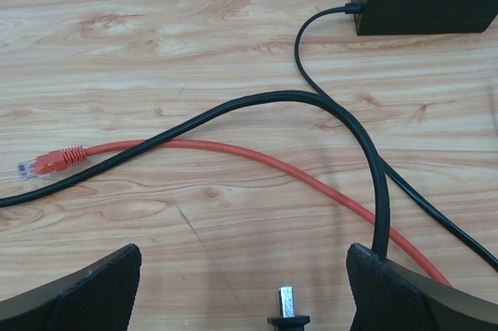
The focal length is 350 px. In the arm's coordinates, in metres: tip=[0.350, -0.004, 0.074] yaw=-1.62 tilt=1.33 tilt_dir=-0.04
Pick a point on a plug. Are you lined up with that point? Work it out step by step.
Plug: pixel (290, 324)
Where the gripper would land if lowered vertically: (249, 291)
Offset right in the picture ≈ 0.021 m
Offset up in the picture ≈ -0.022 m
Picture right, in the arm's axes = (cos(yaw), sin(yaw)) = (cos(-1.62), sin(-1.62)) = (-0.049, -0.999)
Picture up, in the arm's axes = (-sin(yaw), cos(yaw)) = (0.999, -0.049)
Move = offset right * picture right + offset up * picture up = 0.021 * (-0.049, -0.999) + (-0.022) * (0.999, -0.049) = (-0.023, -0.020) m
New position = tip + move = (0.350, -0.004) + (-0.023, -0.020) = (0.327, -0.024) m
Length of the move = sqrt((-0.023)^2 + (-0.020)^2) = 0.030 m
Lined up (within 0.02 m)? 0.030 >= 0.02, so no
